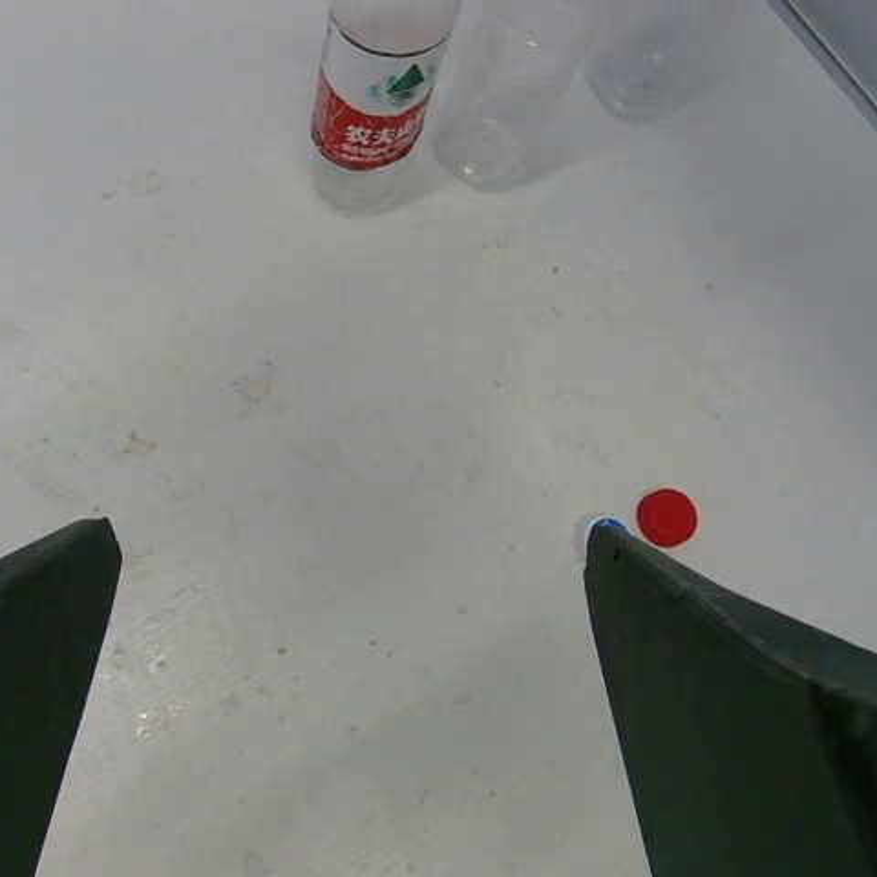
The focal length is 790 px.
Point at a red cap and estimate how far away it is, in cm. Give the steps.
Pixel: (667, 512)
Edges: (636, 517), (697, 517)
Size in pixels = 697 - 636 = 61 px
Actual size ≈ 3.4 cm
Depth = focal length · actual size / size in pixels = 790 · 3.4 / 61 = 44.0 cm
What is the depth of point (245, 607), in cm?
38.9
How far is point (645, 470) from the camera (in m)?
0.46
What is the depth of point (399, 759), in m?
0.38
